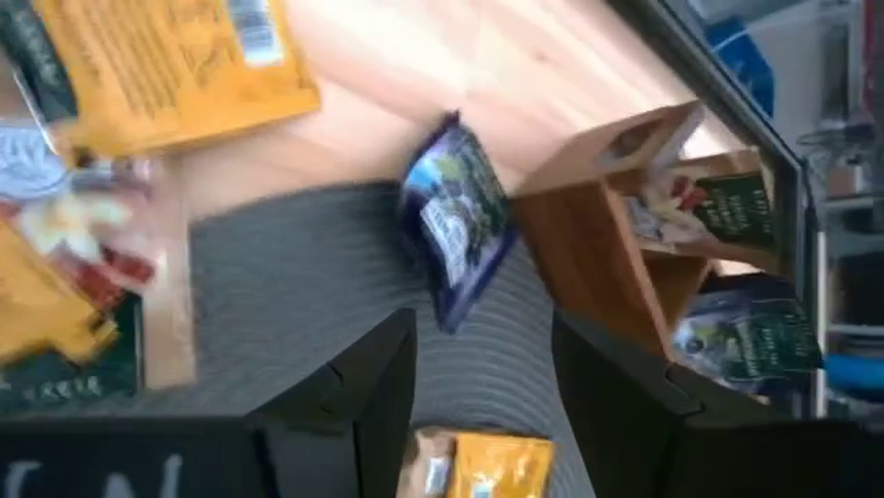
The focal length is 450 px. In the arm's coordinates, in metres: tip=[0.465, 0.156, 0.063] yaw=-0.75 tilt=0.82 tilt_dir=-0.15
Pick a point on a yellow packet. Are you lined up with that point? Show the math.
Yellow packet: at (155, 74)
Where the gripper would land, going straight down: (353, 317)
Error right in the picture ≈ -0.063 m
Error up in the picture ≈ 0.067 m
Picture right, in the arm's axes = (cos(yaw), sin(yaw)) = (cos(-0.75), sin(-0.75)) = (0.732, -0.682)
Picture up, in the arm's axes = (-sin(yaw), cos(yaw)) = (0.682, 0.732)
Move = error right * picture right + error up * picture up = -0.063 * (0.732, -0.682) + 0.067 * (0.682, 0.732) = (0.000, 0.092) m
Goal = tip + move = (0.465, 0.156) + (0.000, 0.092) = (0.465, 0.248) m
Length of the move = sqrt(0.000^2 + 0.092^2) = 0.092 m
Lined up (within 0.02 m)? 0.092 >= 0.02, so no
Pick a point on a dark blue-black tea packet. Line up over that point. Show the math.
Dark blue-black tea packet: at (456, 220)
Where the gripper would land, going straight down: (353, 317)
Error right in the picture ≈ 0.028 m
Error up in the picture ≈ 0.034 m
Picture right, in the arm's axes = (cos(yaw), sin(yaw)) = (cos(-0.75), sin(-0.75)) = (0.732, -0.682)
Picture up, in the arm's axes = (-sin(yaw), cos(yaw)) = (0.682, 0.732)
Move = error right * picture right + error up * picture up = 0.028 * (0.732, -0.682) + 0.034 * (0.682, 0.732) = (0.044, 0.006) m
Goal = tip + move = (0.465, 0.156) + (0.044, 0.006) = (0.509, 0.162) m
Length of the move = sqrt(0.044^2 + 0.006^2) = 0.044 m
Lined up already (within 0.02 m)? 0.044 >= 0.02, so no
